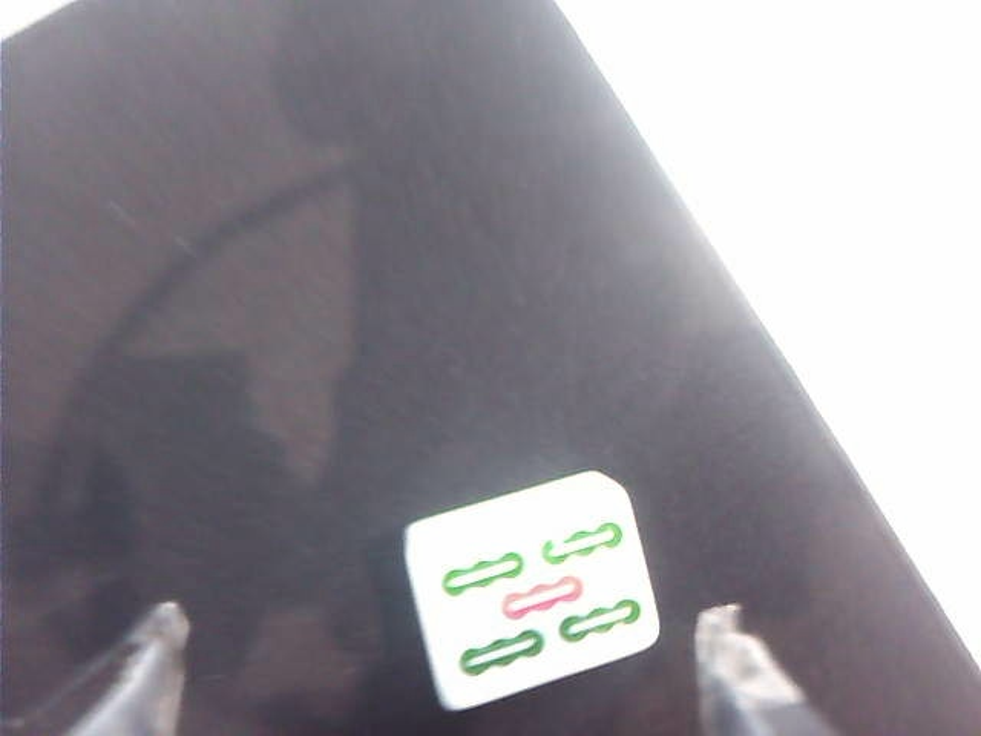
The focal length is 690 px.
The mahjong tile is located 43 millimeters from the end effector's fingertips.
